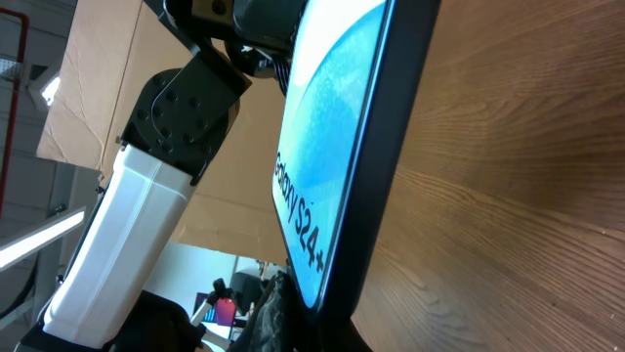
From where this photo was taken, how far away is the point at (82, 318) (mm)? Number only.
Answer: 246
i need the depth for the point at (404, 166)
Measure in mm. Number only.
Answer: 631
How much distance lies between the point at (516, 155) and the point at (49, 236), point to point (mm)? Number only.
Answer: 3979
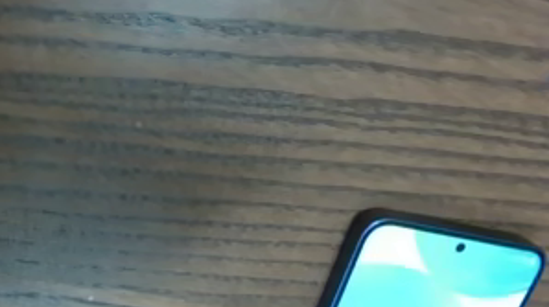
From where this photo was taken, how far away is the point at (63, 43) (mm)? Number only.
Answer: 153
i need the depth for the point at (476, 15)
Measure in mm. Number only.
Answer: 192
How much distance lies between the point at (2, 232) and the point at (63, 43), point to point (mm)? Number only.
Answer: 58
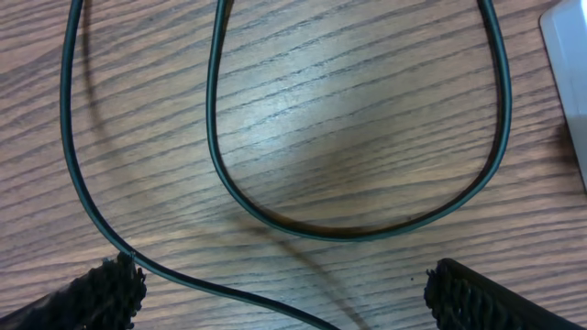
From where this photo was taken, how far away is the point at (287, 269) (mm)? Number only.
Answer: 173
i need the depth for the point at (445, 260)
Measure in mm. Number only.
Answer: 91
How much distance lies between the point at (406, 83) and the point at (383, 104), point to point (mm)? Number only.
Answer: 16
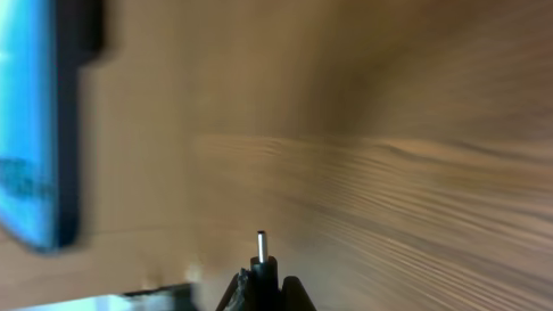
From where this photo was taken, how far away is the point at (168, 81) (mm)? Number only.
Answer: 878
i need the depth for the point at (188, 7)
Measure in mm. Number only.
Answer: 853
How much distance lies between the point at (121, 146) and the point at (188, 7), point to point (mm)? Number only.
Answer: 357
